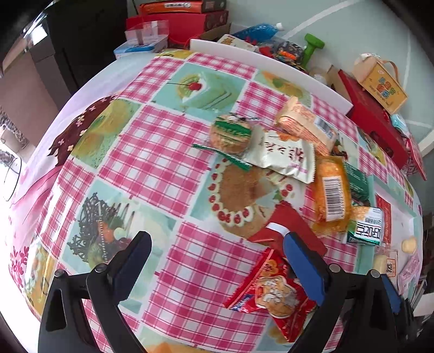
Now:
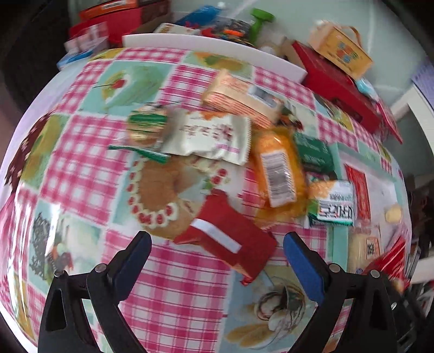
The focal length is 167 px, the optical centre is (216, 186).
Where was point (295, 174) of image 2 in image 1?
[345, 197]
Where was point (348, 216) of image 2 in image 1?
[377, 237]
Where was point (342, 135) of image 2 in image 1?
[376, 168]
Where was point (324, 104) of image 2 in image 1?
[364, 138]
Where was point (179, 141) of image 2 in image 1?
[258, 154]
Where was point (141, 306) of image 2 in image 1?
[203, 297]
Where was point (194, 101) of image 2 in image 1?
[267, 120]
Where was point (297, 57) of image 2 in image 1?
[344, 88]
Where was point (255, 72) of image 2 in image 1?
[313, 101]
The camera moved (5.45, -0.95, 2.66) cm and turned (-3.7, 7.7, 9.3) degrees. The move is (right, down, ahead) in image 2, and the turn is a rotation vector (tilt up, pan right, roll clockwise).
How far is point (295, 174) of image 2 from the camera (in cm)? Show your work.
Same point in image 1: (345, 197)
Lens distortion: too large to triangulate
Depth by eye ≈ 14.1 cm
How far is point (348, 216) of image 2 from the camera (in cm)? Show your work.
Same point in image 1: (377, 237)
Lens distortion: too large to triangulate
Depth by eye ≈ 13.4 cm
